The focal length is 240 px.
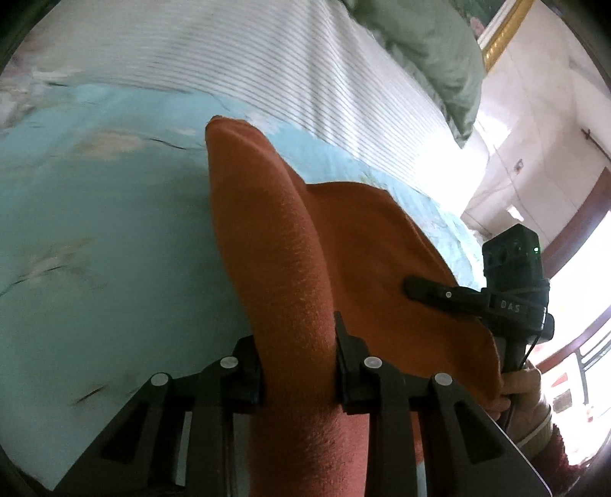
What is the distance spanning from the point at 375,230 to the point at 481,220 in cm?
140.7

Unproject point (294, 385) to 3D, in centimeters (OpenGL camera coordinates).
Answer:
(-0.2, -4.5, -7.4)

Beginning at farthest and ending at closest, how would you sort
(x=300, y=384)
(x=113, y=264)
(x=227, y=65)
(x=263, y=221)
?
(x=227, y=65)
(x=113, y=264)
(x=263, y=221)
(x=300, y=384)

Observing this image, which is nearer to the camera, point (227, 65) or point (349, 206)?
point (349, 206)

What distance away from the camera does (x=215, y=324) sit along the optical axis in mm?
151

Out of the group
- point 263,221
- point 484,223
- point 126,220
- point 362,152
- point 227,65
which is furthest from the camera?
point 484,223

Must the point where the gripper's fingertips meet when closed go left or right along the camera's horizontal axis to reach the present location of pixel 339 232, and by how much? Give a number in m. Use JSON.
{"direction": "right", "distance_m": 0.033}

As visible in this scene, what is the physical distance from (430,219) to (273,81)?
0.42 m

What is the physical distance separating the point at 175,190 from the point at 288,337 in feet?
0.61

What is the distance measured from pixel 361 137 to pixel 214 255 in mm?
370

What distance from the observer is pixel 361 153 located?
0.43 meters

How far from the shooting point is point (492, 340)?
134 millimetres

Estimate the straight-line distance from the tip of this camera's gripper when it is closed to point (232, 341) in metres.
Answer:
0.06

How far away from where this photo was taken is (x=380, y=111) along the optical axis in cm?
37.0

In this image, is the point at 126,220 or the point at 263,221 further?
the point at 126,220

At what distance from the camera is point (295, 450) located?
0.204ft

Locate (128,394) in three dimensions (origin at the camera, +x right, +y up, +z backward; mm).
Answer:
(-100, -81, -92)

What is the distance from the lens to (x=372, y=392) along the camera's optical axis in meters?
0.07

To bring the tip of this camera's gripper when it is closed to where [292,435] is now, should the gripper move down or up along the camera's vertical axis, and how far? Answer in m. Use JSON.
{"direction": "down", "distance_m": 0.028}

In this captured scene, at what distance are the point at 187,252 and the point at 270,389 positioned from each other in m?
0.14

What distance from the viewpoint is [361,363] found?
7.7 centimetres

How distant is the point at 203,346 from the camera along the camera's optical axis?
13.7 cm

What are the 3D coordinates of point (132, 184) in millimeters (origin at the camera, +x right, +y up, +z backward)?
(-157, 67, -172)

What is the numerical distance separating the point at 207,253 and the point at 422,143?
0.52 meters

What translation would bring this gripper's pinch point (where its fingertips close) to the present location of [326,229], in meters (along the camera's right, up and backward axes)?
(0.022, 0.057, -0.066)

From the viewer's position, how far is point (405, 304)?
17.8cm
